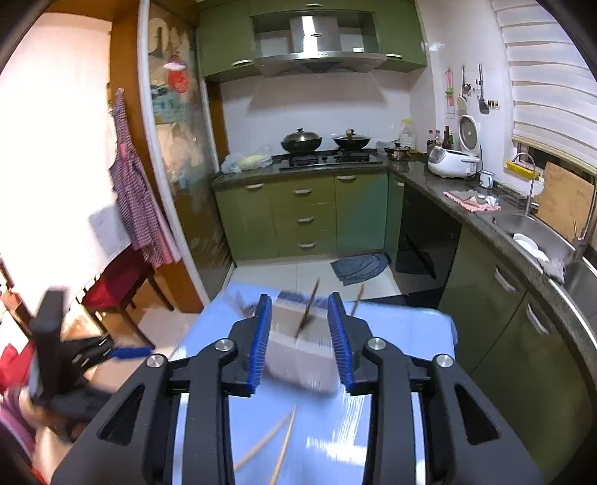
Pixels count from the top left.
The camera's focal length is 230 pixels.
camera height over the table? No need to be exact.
41 cm

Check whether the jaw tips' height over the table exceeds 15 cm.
yes

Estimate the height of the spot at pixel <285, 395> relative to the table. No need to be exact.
0 cm

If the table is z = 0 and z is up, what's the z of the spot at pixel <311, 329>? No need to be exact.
13 cm

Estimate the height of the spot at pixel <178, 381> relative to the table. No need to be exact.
34 cm

